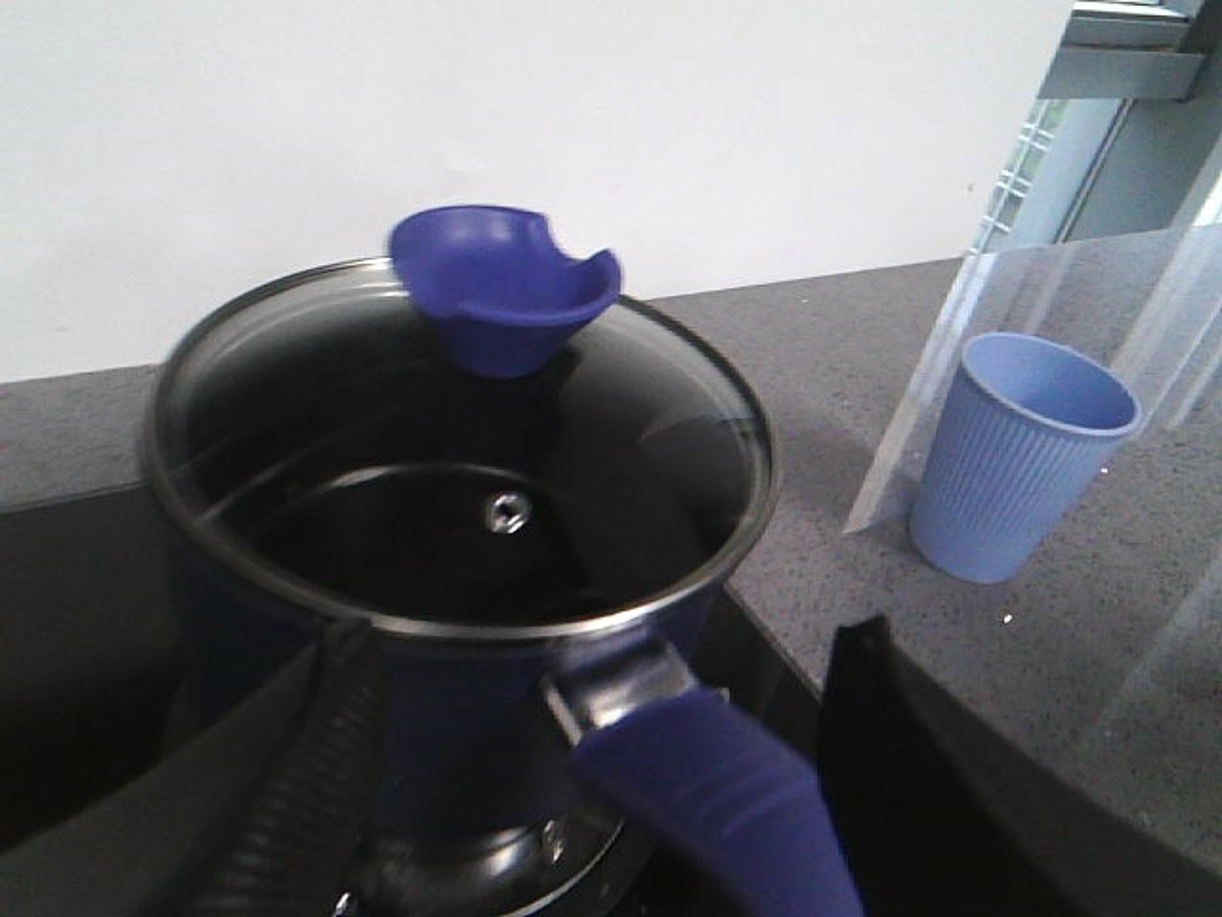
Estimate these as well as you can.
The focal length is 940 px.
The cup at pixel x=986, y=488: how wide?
7.1 cm.

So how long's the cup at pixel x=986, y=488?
11.8 cm.

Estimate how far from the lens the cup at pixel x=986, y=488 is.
43.3 cm.

